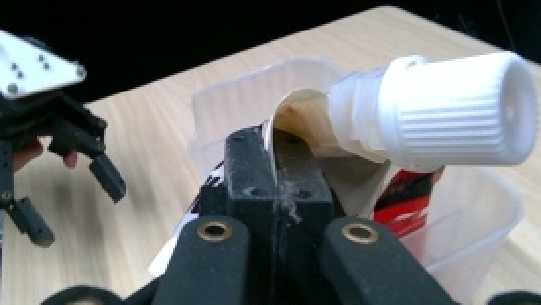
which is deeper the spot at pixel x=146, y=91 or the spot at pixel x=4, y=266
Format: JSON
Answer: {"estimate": "spot at pixel x=146, y=91"}
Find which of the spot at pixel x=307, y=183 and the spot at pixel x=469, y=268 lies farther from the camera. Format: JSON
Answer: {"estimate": "spot at pixel x=469, y=268"}
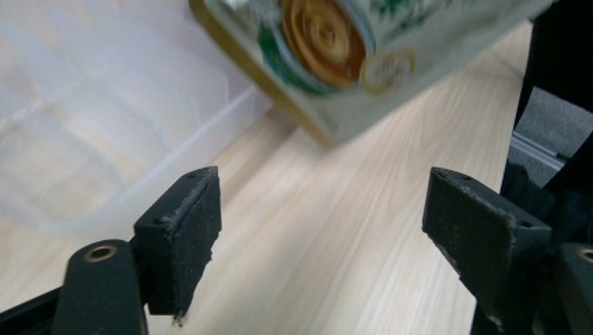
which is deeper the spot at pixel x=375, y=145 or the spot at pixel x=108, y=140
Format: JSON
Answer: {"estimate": "spot at pixel x=375, y=145"}
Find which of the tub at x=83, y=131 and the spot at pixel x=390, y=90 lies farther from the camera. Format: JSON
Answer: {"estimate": "tub at x=83, y=131"}
